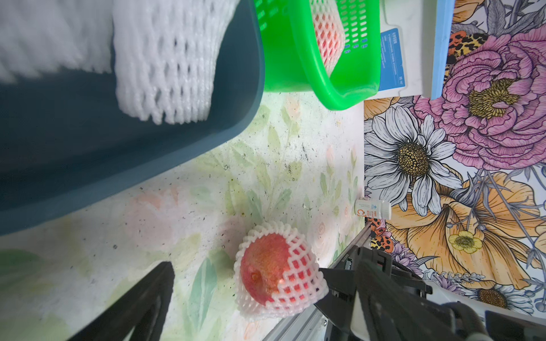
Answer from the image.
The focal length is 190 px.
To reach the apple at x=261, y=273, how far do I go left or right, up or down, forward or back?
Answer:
It's 0.005 m to the left, 0.060 m down and 0.042 m forward.
